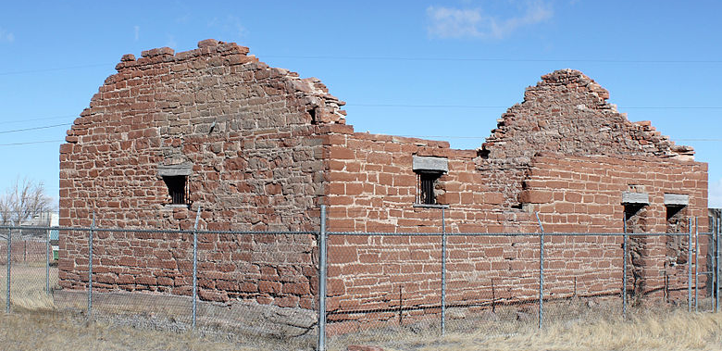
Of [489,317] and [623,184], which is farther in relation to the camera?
[623,184]

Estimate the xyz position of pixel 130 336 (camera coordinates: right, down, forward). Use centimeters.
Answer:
(-363, 253, 1312)

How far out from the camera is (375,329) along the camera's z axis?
13678 mm

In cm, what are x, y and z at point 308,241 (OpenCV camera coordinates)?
(-86, 108, 1363)

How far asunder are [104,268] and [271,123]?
17.6 ft

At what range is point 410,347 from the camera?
480 inches

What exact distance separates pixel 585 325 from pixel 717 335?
7.12ft

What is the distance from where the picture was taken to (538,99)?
21990mm

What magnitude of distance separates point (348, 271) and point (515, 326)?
10.4 ft

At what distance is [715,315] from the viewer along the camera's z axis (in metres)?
16.2

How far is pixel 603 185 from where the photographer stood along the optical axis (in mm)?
17343

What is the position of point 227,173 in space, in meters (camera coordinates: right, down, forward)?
(-2.43, -0.03, 15.12)

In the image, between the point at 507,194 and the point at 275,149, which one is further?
the point at 507,194

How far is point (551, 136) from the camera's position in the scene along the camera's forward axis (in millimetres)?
21796

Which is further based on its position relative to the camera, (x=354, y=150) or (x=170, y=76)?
(x=170, y=76)

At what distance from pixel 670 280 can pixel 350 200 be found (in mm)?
9245

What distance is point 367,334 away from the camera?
13.3 meters

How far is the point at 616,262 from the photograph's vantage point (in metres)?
17.7

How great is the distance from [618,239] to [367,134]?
712 centimetres

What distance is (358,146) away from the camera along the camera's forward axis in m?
13.7

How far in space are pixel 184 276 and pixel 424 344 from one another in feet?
17.4
